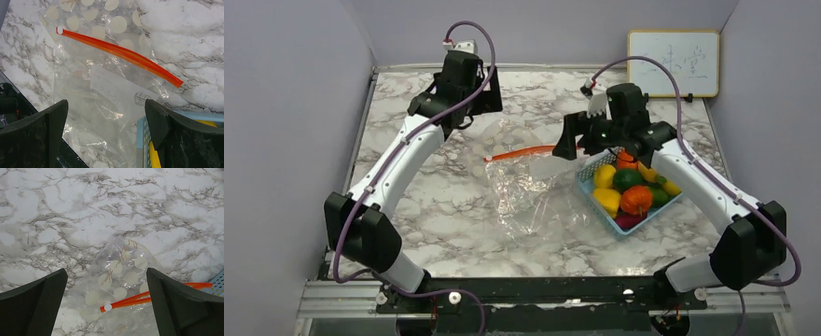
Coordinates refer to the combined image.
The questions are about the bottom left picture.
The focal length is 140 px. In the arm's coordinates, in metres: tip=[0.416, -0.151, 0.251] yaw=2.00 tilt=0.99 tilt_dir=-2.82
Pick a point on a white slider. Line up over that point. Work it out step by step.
White slider: pixel (108, 307)
Where the gripper would land: (98, 269)
Gap right in the image ≈ 0.020 m
Gap up in the image ≈ -0.075 m
Image right, in the arm's axes = (cos(yaw), sin(yaw)) = (cos(2.00), sin(2.00)) = (-0.416, 0.909)
Image up, in the arm's axes = (-sin(yaw), cos(yaw)) = (-0.909, -0.416)
Move = gap right × image right + gap up × image up = 0.020 × (-0.416, 0.909) + (-0.075) × (-0.909, -0.416) = (0.060, 0.049) m
Goal = tip + move = (0.416, -0.151) + (0.060, 0.049) = (0.476, -0.102) m
Distance to move = √(0.060² + 0.049²) = 0.077 m
Lined up to begin with (within 0.02 m)? 0.077 ≥ 0.02, so no
